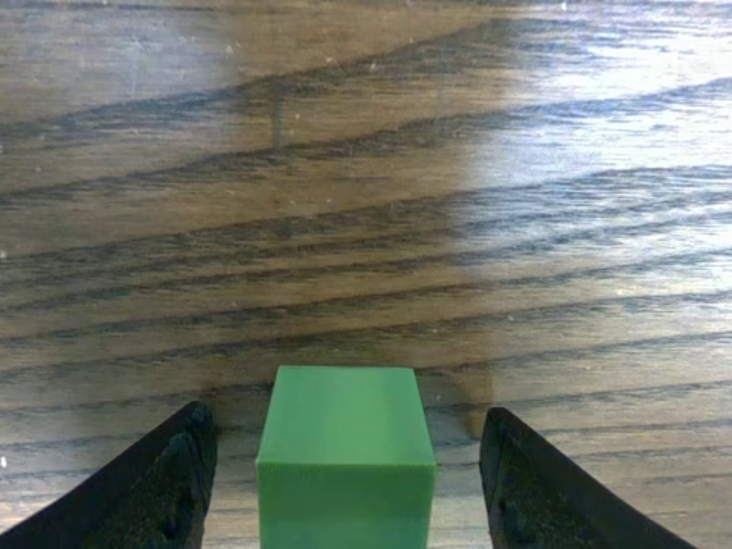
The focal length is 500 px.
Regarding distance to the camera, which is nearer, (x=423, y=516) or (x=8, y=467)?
(x=423, y=516)

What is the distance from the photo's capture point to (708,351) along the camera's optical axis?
99mm

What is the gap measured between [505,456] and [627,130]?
0.057 metres

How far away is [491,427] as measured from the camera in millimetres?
90

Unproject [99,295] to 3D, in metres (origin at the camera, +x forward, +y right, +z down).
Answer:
(0.089, -0.048, 0.004)

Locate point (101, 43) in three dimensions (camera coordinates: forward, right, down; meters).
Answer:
(0.075, -0.041, -0.035)

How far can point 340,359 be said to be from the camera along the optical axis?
0.095 m

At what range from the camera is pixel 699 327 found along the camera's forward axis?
97 mm

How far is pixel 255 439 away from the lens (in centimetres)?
10.1

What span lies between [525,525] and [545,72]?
0.231 ft

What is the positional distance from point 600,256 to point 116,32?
0.088 metres

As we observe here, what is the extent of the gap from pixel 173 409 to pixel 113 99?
5.8 cm

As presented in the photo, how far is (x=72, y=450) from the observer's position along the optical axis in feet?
0.326

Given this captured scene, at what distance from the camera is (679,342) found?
0.098 m

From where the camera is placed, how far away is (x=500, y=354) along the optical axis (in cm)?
9.7

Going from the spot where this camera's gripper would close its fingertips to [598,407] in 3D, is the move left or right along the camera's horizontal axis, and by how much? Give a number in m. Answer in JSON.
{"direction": "right", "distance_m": 0.051}

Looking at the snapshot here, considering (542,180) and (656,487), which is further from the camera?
(656,487)

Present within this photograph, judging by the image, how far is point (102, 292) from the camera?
0.290ft

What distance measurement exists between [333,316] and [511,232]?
3.5 cm

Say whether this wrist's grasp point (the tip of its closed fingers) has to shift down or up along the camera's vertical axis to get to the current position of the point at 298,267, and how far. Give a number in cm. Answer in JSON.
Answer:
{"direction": "up", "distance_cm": 3.3}

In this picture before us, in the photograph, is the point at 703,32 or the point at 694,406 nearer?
the point at 703,32

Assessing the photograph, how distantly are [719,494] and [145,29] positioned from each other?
145 mm

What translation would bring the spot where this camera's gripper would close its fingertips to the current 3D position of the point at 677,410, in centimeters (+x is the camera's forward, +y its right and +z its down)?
(0.4, 6.7, -0.4)

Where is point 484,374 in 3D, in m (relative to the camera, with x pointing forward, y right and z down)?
(0.098, 0.023, 0.019)

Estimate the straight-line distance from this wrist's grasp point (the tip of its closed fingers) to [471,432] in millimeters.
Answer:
26
